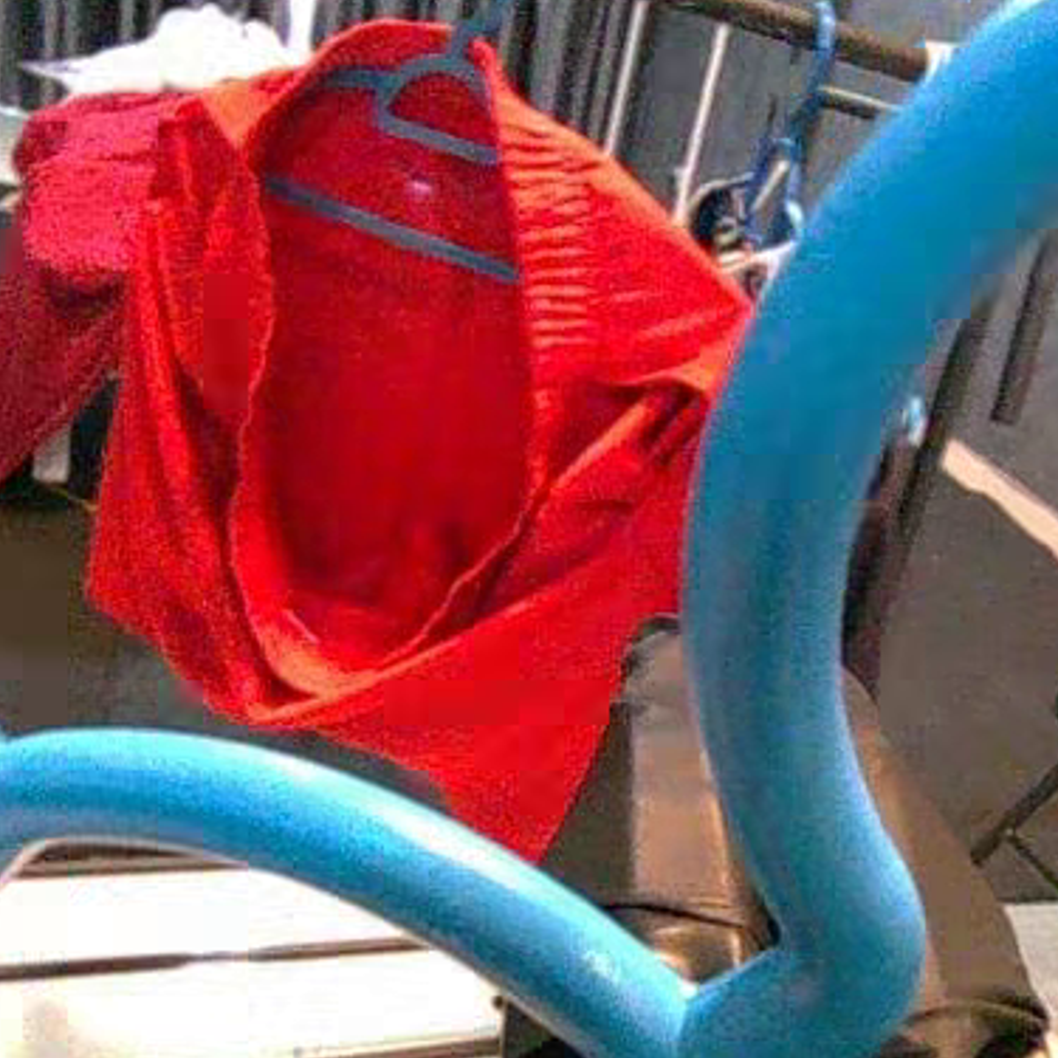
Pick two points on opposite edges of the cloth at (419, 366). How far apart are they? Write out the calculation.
True span ≈ 34.4 cm
Opposite edges: (253, 724), (537, 113)
Span in the image = √((537 − 253)² + (724 − 113)²) = 674 px
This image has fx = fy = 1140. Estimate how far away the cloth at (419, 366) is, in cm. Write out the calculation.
Depth = focal length × true span ÷ span in the image = 1140 × 34.4 ÷ 674 = 58.2 cm
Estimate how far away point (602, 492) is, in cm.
51.5
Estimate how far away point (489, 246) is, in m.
0.540
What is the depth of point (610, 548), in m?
0.529
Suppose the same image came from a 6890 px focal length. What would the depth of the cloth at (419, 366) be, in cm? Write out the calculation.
Depth = focal length × true span ÷ span in the image = 6890 × 34.4 ÷ 674 = 351.7 cm
